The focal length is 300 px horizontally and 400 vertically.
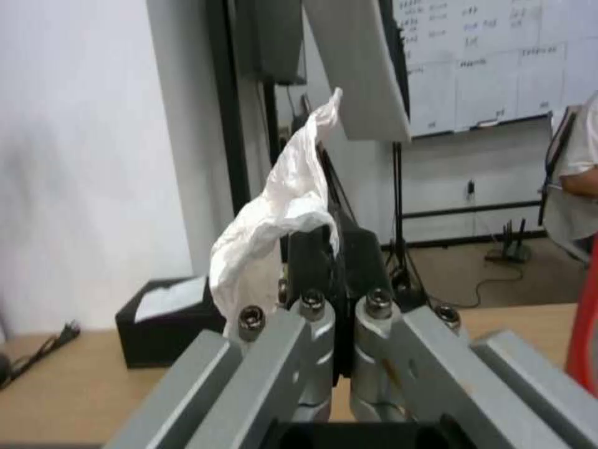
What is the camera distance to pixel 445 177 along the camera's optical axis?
266.7cm

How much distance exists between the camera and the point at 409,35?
2.320m

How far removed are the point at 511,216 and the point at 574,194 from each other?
1.392 meters

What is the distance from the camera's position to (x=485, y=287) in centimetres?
225.2

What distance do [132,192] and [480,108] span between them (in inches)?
101.08

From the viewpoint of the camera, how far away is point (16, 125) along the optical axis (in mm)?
635

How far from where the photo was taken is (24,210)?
2.214ft

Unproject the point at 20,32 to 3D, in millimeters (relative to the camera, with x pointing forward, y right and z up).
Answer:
(592, -550, 278)

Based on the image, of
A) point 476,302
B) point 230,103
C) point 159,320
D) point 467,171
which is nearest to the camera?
point 159,320

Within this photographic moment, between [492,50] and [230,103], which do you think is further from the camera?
[492,50]

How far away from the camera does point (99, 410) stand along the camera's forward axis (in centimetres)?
47.2

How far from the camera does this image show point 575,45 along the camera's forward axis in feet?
7.312

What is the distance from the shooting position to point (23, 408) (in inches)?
19.29

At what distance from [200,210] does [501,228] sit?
284.9cm

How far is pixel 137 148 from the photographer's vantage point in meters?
0.618

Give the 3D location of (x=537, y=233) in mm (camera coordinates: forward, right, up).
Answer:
(2675, 2111, -81)

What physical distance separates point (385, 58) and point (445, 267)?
169.0 cm

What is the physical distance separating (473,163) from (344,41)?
1.736 m

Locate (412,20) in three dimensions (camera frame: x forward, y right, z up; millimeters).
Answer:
(2283, 850, 1142)

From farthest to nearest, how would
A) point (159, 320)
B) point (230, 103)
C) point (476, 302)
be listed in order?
point (476, 302) → point (230, 103) → point (159, 320)

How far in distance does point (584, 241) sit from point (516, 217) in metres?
1.371

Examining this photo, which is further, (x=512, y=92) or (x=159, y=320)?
(x=512, y=92)

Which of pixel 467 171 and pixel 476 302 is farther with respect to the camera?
pixel 467 171
